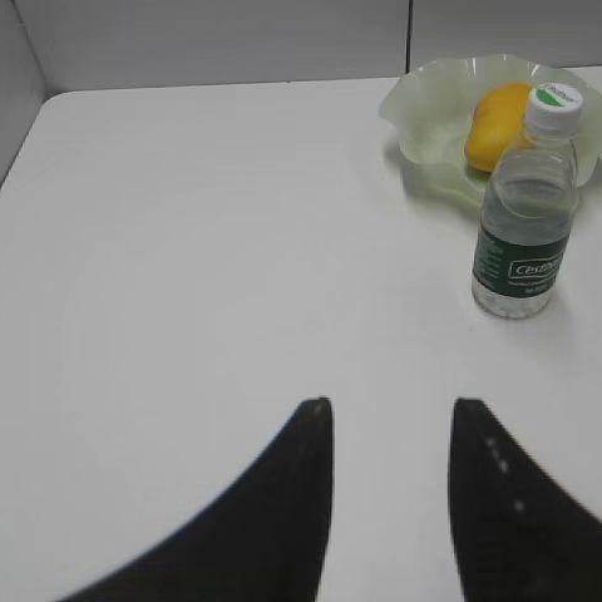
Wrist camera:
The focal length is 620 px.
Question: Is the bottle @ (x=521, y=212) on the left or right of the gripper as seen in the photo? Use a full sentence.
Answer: For alignment with the bottle @ (x=521, y=212), the direction of travel is right.

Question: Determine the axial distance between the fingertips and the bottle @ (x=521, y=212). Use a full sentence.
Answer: Counting only the direction the gripper points, the bottle @ (x=521, y=212) is ahead of the jaw tips by 282mm.

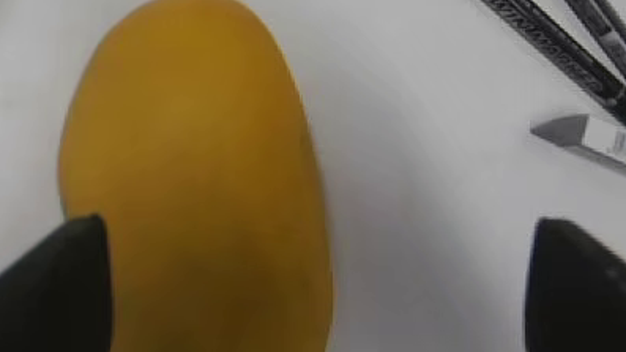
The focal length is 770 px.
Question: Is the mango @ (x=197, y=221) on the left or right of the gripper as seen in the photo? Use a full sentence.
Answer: For alignment with the mango @ (x=197, y=221), the direction of travel is left.

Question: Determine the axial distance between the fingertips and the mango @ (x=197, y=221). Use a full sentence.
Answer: Counting only the direction the gripper points, the mango @ (x=197, y=221) is ahead of the jaw tips by 57mm.

